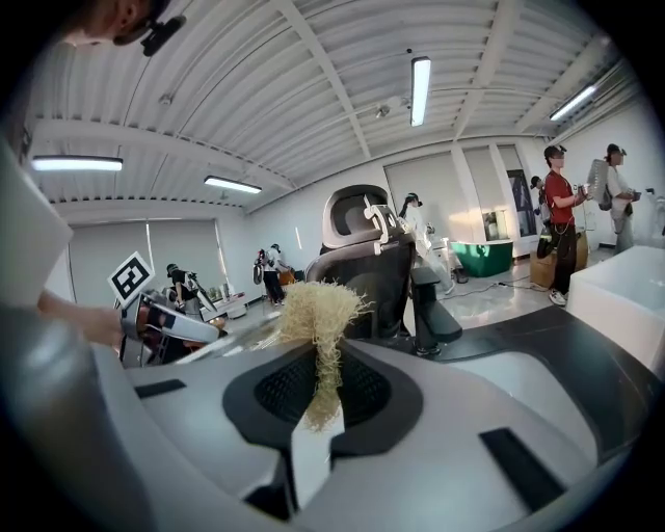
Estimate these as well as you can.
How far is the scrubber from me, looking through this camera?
0.09 metres

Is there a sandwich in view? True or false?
False

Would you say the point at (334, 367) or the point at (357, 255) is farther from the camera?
The point at (357, 255)

